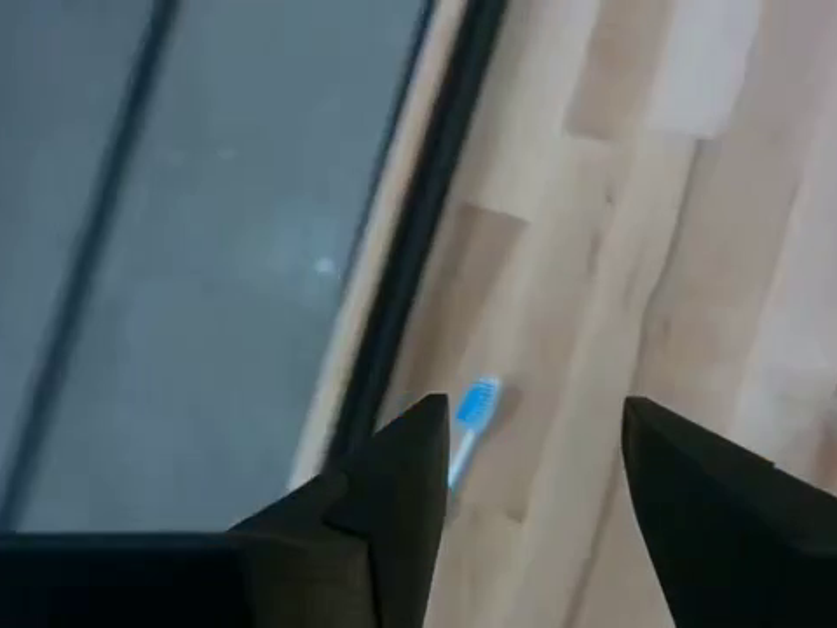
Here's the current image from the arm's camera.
Operator: Should the hand be moved left or right to match up with the blue-handled brush at x=476, y=407?
Robot: left
Operator: how far is the blue-handled brush at x=476, y=407 in front of gripper along the direction its pointing
Give it in cm. Roughly is fine.
Robot: 18
